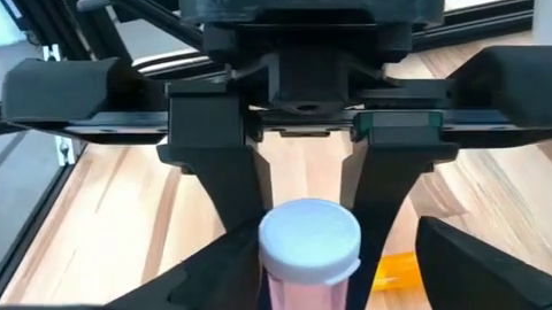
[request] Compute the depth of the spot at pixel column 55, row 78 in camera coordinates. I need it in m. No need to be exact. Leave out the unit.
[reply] 0.12
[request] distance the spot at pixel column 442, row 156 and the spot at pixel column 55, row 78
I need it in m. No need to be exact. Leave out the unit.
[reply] 0.12
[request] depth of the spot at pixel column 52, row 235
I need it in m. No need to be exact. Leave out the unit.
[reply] 0.38
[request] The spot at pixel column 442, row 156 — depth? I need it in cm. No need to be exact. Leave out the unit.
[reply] 11
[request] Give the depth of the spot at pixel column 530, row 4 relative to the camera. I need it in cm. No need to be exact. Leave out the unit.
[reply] 52
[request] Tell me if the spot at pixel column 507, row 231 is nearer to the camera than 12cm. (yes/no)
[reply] no
